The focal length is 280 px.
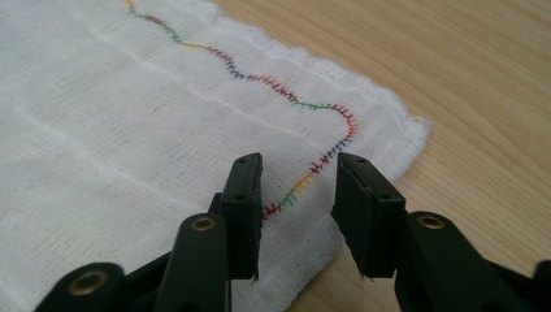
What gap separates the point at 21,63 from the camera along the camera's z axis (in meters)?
0.12

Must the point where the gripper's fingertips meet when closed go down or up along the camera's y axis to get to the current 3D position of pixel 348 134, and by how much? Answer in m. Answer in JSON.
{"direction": "up", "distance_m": 0.017}

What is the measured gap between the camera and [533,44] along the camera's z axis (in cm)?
17.1

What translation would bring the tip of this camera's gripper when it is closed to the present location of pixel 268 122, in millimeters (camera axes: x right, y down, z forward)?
(-11, -22, 4)

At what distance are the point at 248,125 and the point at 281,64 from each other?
0.04 m

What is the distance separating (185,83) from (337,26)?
3.62 inches

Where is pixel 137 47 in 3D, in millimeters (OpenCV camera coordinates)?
(-66, -53, 135)

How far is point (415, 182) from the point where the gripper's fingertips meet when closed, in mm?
51

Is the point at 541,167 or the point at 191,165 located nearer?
the point at 191,165

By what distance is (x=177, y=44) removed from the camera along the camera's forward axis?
134 mm

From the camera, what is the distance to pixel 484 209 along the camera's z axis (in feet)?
0.41

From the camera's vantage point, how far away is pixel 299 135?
118 mm

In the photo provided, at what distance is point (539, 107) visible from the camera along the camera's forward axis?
15.2 cm

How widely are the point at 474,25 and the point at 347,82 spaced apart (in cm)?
10.9

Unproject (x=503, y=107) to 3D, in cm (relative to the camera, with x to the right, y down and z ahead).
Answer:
(12.2, -2.6, 14.9)

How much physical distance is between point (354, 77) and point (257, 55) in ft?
0.15

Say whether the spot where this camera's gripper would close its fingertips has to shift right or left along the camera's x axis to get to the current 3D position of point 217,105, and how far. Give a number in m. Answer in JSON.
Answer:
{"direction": "left", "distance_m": 0.033}

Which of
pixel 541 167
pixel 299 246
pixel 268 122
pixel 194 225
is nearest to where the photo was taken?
pixel 194 225

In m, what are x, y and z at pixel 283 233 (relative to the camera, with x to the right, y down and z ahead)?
(0.003, 0.026, 0.097)

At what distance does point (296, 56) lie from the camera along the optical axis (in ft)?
0.45

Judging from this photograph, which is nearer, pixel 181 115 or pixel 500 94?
pixel 181 115

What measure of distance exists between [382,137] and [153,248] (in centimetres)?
9.6

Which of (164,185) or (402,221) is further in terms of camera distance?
(164,185)

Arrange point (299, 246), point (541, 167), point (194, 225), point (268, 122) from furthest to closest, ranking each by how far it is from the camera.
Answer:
point (541, 167) → point (268, 122) → point (299, 246) → point (194, 225)

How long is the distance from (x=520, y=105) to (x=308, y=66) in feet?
0.39

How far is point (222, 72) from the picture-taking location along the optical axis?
0.13 meters

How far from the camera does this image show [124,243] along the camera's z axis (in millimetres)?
93
